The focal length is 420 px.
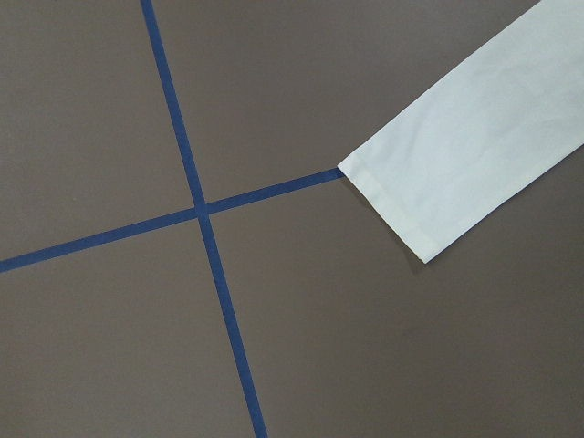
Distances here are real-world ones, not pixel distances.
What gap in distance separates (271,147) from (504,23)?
0.26 metres

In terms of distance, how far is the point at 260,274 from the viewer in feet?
1.23

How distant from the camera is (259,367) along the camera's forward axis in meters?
0.37

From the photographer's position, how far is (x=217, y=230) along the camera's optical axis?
0.38m

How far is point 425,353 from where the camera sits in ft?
1.22

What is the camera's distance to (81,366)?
1.192 ft

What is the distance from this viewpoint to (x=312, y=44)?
1.316 feet

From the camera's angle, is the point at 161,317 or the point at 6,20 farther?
the point at 6,20

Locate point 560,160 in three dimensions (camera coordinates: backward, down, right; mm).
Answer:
(-395, -57, 250)

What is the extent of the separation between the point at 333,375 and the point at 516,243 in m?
0.20

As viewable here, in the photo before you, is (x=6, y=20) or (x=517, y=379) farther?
(x=6, y=20)

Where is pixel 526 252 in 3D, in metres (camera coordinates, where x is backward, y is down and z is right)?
(-0.385, 0.028, 0.213)

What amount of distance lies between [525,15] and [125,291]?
1.492ft

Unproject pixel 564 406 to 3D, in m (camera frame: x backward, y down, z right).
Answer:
(-0.370, 0.163, 0.239)

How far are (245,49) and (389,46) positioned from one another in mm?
136

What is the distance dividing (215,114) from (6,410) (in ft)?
1.03

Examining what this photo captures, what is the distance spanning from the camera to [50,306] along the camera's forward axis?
36.8cm

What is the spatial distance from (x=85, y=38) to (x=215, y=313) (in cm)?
28.2

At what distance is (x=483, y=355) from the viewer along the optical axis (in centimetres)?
37.3

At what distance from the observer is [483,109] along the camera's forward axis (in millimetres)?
397
